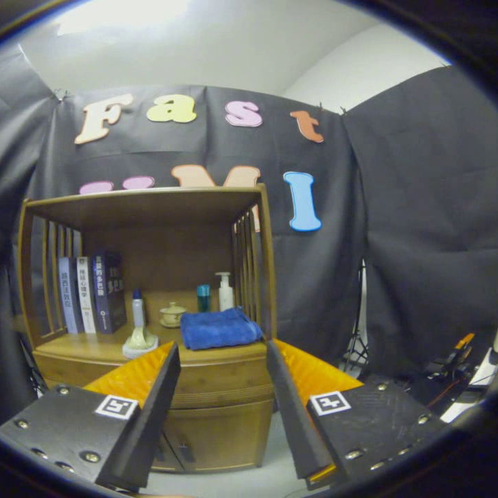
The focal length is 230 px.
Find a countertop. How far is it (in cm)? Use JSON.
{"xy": [88, 349], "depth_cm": 41.2}
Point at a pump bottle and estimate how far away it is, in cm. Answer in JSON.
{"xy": [225, 291], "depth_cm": 68.5}
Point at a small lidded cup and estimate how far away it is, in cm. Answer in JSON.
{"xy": [173, 314], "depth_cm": 62.4}
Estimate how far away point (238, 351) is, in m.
0.436
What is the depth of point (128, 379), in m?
0.092
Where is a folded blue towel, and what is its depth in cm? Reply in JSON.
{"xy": [219, 328], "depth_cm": 47.2}
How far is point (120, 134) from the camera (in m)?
0.811
